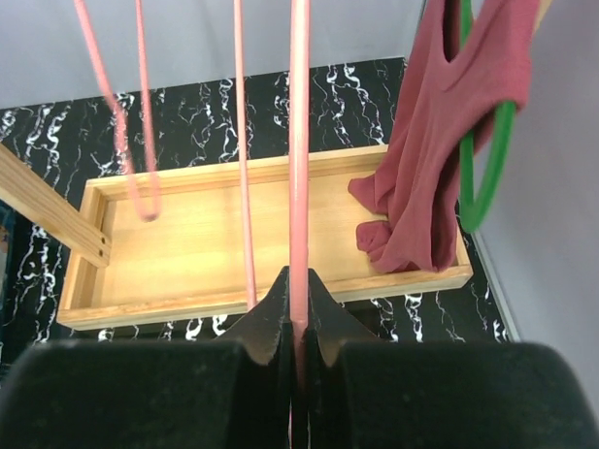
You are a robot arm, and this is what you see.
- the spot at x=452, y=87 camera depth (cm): 25.3
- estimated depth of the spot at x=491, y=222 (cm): 56.9
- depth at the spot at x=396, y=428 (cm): 2.9
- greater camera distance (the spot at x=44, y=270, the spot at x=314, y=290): spot at x=44, y=270
